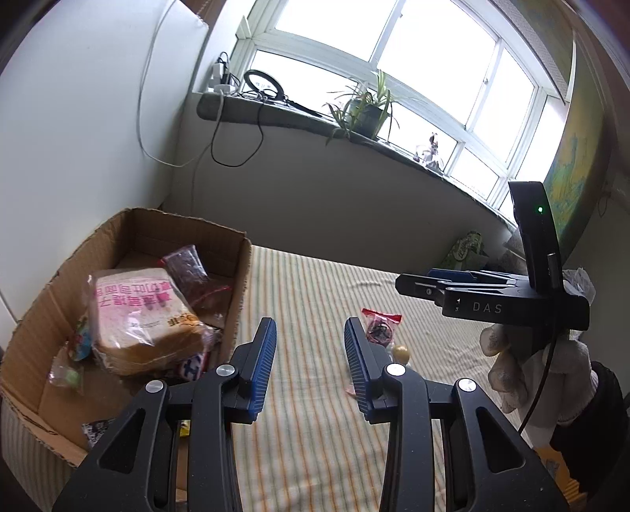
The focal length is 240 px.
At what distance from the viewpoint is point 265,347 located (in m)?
0.10

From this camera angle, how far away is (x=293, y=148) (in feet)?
2.06

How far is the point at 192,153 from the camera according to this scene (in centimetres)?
57.6

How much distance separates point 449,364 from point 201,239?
0.38m

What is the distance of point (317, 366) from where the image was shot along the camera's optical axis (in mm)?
234

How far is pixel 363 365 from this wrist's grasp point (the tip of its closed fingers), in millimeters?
52

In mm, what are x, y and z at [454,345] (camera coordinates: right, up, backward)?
(239, -138, -333)

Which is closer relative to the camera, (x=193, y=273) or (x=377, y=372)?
(x=377, y=372)

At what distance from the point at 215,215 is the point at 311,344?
1.907 feet

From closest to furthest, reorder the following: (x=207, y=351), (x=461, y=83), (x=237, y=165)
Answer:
(x=207, y=351) < (x=237, y=165) < (x=461, y=83)

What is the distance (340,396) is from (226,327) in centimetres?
13.0

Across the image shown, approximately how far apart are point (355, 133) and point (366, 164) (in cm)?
10.2

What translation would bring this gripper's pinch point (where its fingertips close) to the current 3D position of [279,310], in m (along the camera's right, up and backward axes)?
(-0.036, -0.021, -0.148)

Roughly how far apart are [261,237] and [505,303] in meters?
0.72

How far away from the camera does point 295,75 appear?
1.07 m

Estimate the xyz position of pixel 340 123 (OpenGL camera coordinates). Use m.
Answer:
(0.081, 0.380, -0.583)

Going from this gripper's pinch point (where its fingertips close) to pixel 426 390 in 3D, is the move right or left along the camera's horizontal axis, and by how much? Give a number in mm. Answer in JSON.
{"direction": "right", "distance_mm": 38}

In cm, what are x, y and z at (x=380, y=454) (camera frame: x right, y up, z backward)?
(6.5, -17.9, -16.6)

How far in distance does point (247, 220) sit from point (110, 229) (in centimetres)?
54.1

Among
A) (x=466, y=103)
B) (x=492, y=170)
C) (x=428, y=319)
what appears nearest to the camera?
(x=428, y=319)

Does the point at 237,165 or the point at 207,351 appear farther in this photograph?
the point at 237,165

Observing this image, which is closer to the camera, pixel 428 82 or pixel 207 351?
pixel 207 351

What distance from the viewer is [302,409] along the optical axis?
7.43 inches

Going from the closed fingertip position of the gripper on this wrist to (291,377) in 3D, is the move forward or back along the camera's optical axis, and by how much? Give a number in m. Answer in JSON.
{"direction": "forward", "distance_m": 0.084}

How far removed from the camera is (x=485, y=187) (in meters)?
1.68

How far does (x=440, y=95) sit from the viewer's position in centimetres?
120.2

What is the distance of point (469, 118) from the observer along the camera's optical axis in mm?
1297
